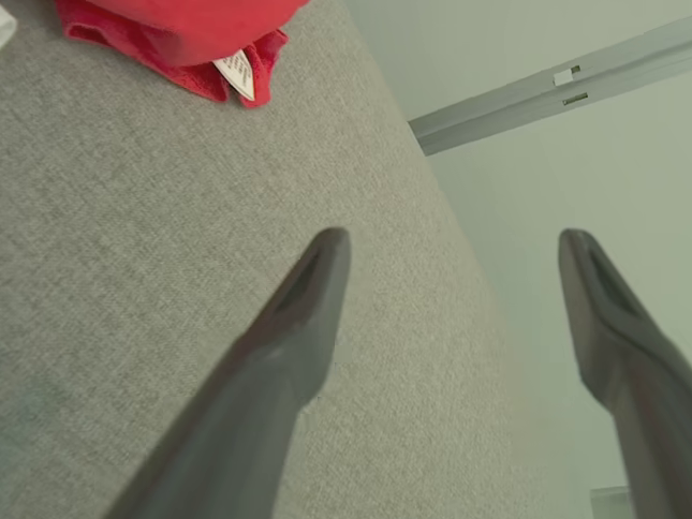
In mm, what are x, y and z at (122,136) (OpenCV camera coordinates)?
(-74, -42, 185)

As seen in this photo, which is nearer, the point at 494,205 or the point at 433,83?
the point at 433,83

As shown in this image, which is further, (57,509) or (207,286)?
(207,286)

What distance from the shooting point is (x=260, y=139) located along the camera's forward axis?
242 millimetres

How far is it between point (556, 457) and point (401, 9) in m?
0.576

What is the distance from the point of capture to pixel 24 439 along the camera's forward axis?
14.8 centimetres

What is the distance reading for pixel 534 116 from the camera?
2.277 feet

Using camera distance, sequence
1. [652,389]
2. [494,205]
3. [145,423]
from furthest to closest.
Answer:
[494,205]
[145,423]
[652,389]

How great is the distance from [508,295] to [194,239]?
79.1cm

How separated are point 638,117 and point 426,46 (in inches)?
12.21

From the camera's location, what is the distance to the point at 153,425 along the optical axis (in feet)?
0.576

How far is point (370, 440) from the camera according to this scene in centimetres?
26.1

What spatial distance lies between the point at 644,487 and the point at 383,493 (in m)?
0.215

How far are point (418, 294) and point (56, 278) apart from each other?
8.80 inches

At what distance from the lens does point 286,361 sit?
0.265 ft

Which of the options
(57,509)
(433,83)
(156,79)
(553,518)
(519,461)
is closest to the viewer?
(57,509)

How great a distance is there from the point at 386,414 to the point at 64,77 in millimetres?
203

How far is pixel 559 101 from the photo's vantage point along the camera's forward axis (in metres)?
0.668

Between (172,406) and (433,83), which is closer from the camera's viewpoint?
(172,406)

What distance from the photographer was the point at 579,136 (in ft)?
2.283

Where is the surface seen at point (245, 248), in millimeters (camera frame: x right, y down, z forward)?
(-40, -5, 220)

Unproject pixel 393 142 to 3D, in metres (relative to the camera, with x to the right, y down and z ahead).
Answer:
(0.034, -0.086, 0.375)

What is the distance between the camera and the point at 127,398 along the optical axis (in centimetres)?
17.1
